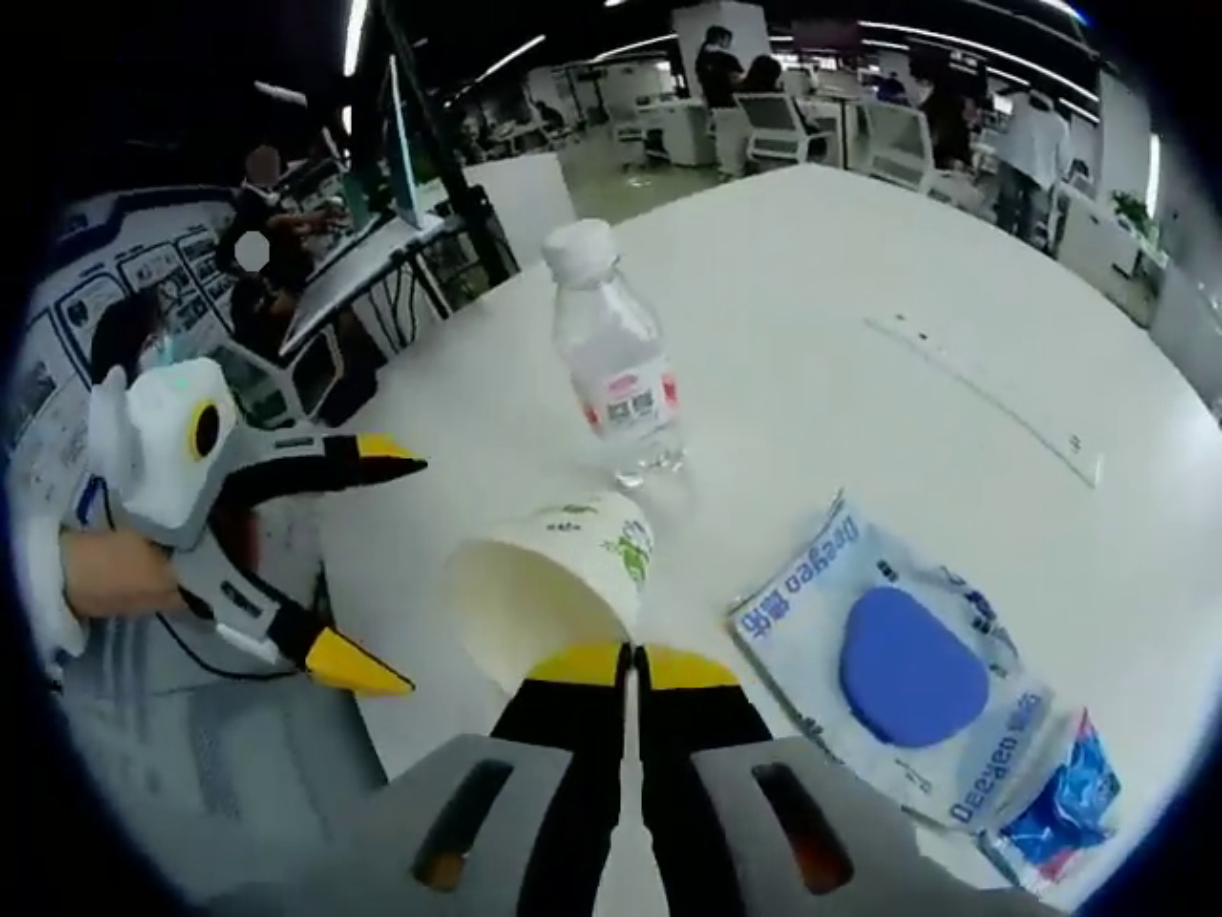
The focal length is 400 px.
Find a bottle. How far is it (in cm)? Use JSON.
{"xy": [604, 333], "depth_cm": 18.0}
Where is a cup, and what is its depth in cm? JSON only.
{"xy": [545, 583], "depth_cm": 11.9}
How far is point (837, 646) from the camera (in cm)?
18.4
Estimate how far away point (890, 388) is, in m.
0.282
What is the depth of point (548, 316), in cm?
45.4
